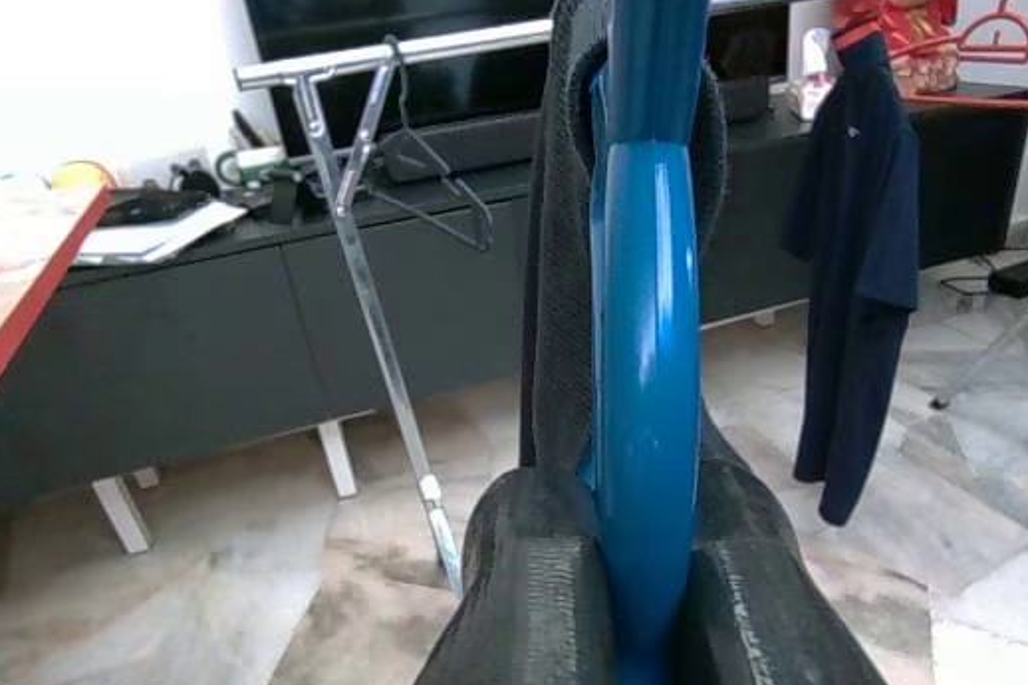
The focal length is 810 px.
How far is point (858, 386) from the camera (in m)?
1.015
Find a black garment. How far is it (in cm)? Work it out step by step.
Pixel: (852, 219)
Edges: (852, 46), (852, 511)
Span in pixels = 511 - 46 = 465 px
Actual span ≈ 59.1 cm
Distance from the camera = focal length × actual span / span in pixels = 810 × 59.1 / 465 = 102.9 cm
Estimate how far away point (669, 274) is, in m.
0.074
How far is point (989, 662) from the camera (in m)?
1.025
